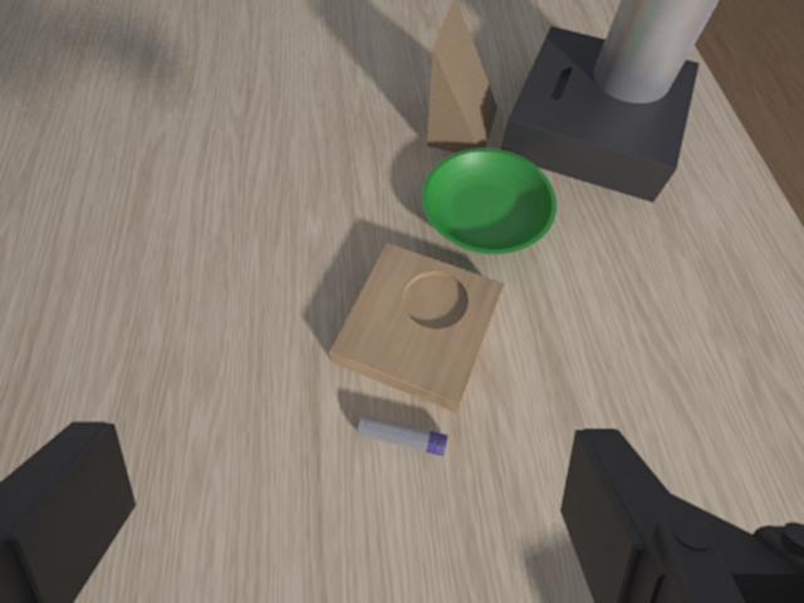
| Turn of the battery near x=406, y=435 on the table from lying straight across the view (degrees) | 13 |
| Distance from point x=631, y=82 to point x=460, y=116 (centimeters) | 10.8 |
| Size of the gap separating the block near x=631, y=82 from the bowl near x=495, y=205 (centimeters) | 1.1 |
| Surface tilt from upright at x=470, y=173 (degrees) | 54 |
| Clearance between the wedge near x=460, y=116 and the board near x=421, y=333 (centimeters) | 9.5 |
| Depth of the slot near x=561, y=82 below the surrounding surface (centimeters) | 0.5 |
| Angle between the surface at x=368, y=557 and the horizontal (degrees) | 0 |
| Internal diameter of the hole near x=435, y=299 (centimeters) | 3.6 |
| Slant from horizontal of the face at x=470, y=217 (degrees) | 0 |
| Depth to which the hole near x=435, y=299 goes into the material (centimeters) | 0.4 |
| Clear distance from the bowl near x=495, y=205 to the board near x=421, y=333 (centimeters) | 1.2 |
